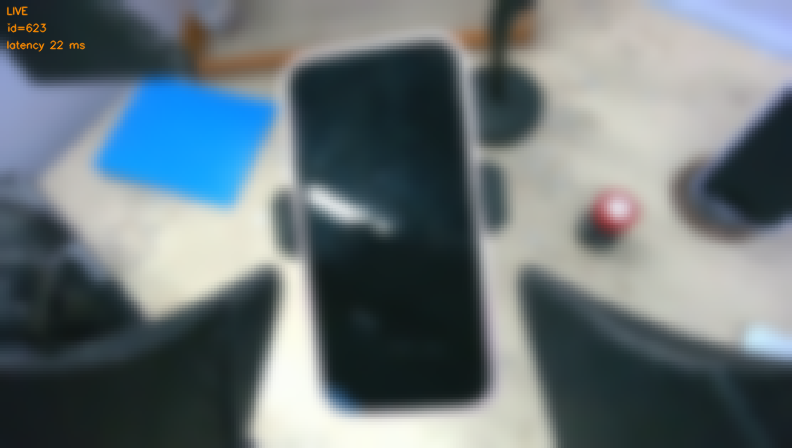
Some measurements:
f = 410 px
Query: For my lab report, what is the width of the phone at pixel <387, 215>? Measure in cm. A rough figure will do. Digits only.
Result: 7
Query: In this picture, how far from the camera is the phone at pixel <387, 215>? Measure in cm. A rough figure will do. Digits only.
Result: 16
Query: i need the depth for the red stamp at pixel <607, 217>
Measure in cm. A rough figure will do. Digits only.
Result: 36
